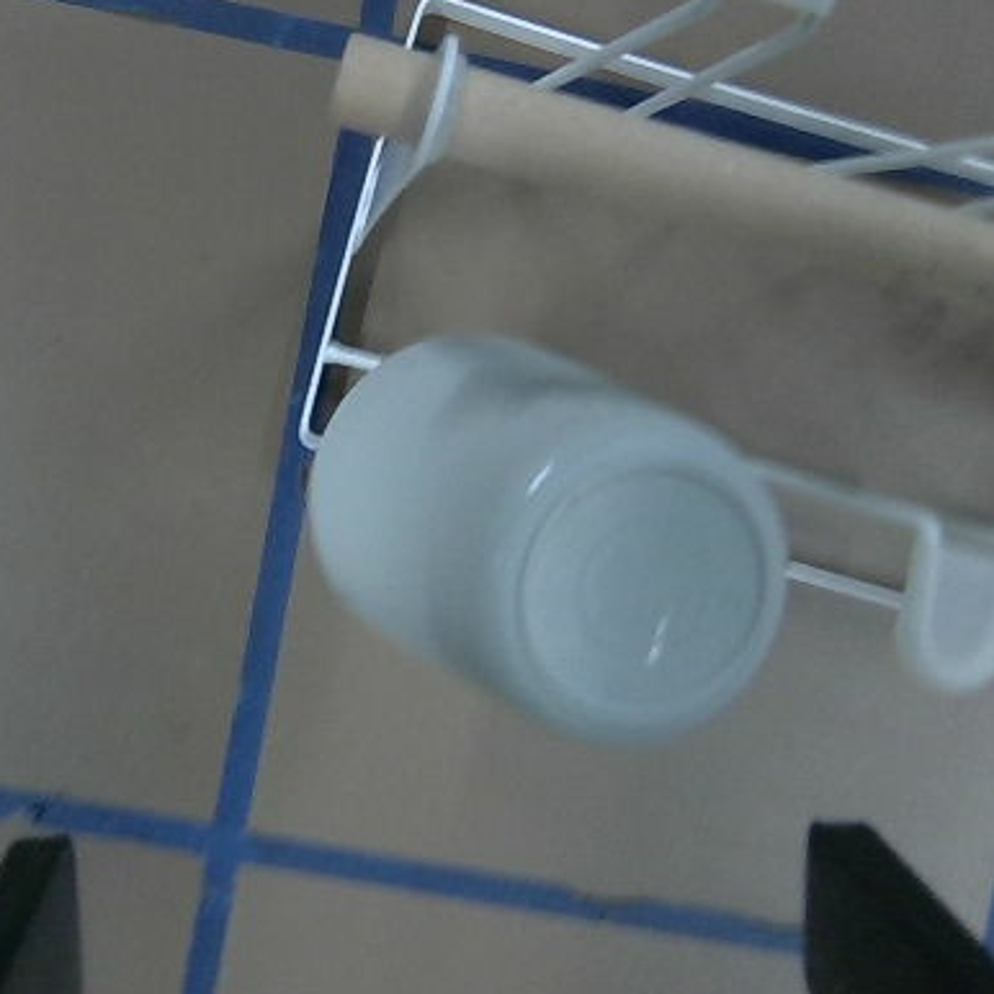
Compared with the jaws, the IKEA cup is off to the right.
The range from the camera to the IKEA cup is 8 inches.
